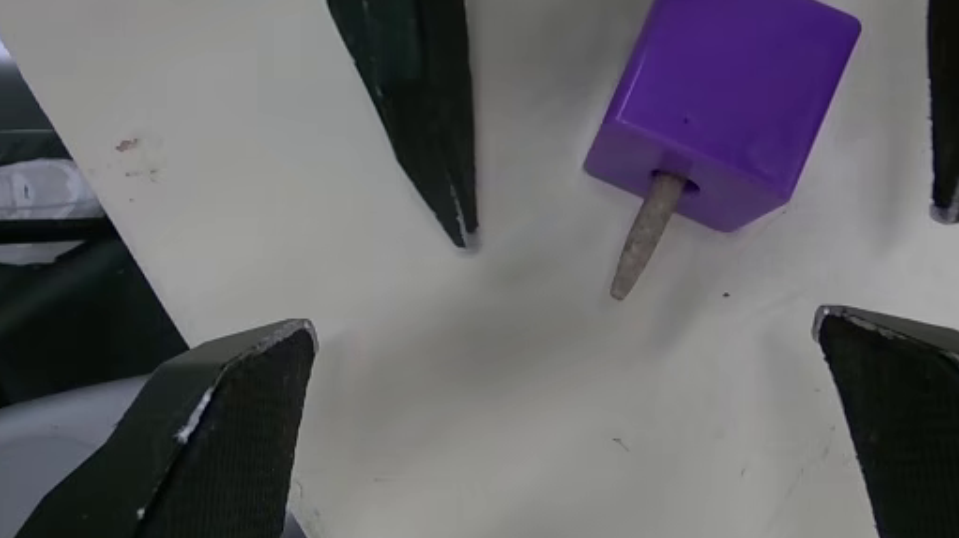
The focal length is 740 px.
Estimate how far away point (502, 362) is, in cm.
12.5
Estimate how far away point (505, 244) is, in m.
0.13
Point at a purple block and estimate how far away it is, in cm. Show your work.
Position in the image: (736, 64)
Edges: (630, 57), (815, 136)
Size in pixels = sqrt((815 - 630)^2 + (136 - 57)^2) = 201 px
Physical size: about 2.9 cm
Depth = focal length * physical size / size in pixels = 740 * 2.9 / 201 = 10.7 cm
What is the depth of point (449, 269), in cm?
12.7
